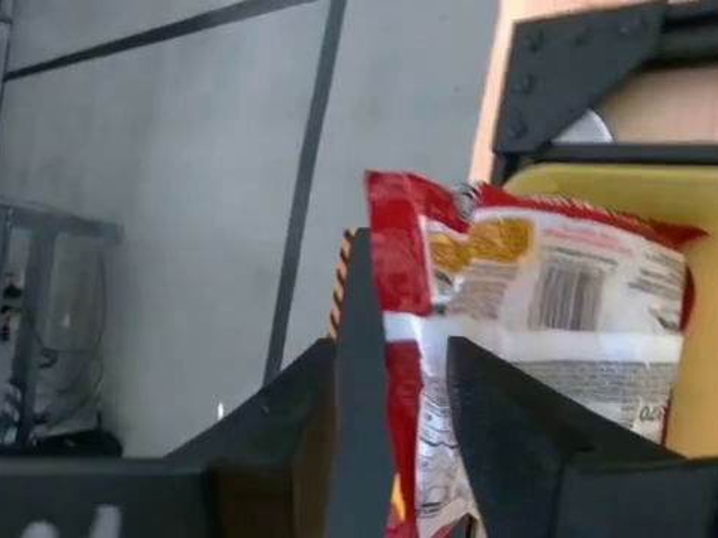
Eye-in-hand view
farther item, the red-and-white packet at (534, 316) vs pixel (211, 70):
pixel (211, 70)
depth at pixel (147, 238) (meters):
2.2
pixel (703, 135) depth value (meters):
0.2
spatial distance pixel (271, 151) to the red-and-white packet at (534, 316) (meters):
1.7
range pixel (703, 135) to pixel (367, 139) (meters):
1.3
